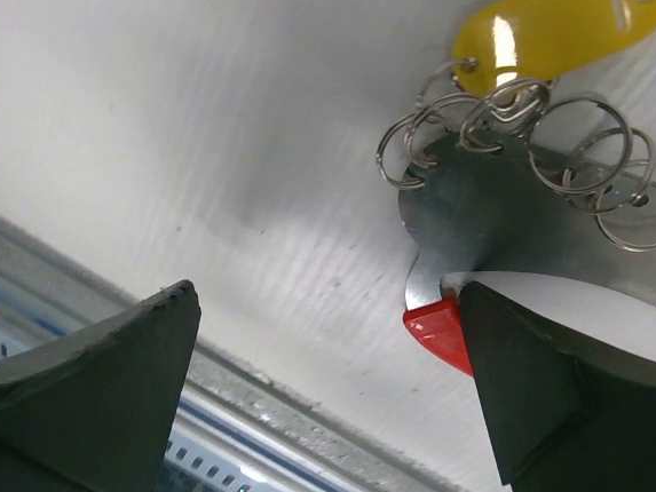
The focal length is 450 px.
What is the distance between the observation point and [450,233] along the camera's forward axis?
0.140 meters

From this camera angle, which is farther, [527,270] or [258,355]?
[258,355]

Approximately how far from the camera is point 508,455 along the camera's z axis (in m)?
0.109

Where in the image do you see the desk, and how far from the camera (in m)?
(195, 100), 0.141 m

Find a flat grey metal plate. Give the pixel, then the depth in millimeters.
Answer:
(504, 219), 132 millimeters

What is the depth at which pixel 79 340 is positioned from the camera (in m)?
0.093

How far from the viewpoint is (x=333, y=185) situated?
0.143m

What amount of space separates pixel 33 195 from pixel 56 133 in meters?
0.037

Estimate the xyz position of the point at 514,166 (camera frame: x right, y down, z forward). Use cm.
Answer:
(5.2, -2.2, 12.3)

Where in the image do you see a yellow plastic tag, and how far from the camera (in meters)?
(561,13), 0.100 meters

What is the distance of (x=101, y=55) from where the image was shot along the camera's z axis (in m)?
0.142

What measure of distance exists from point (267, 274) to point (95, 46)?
0.095m

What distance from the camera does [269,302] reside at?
17.9cm

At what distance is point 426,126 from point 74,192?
140mm

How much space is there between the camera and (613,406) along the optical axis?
69 mm

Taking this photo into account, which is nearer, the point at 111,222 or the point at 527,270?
the point at 527,270

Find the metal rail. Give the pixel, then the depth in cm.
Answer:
(68, 283), 21.0 cm

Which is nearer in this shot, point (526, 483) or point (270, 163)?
point (526, 483)

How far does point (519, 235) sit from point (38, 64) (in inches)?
6.61

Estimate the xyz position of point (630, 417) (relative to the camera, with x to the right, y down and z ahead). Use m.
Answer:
(0.045, 0.025, 0.065)

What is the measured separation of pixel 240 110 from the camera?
0.454ft
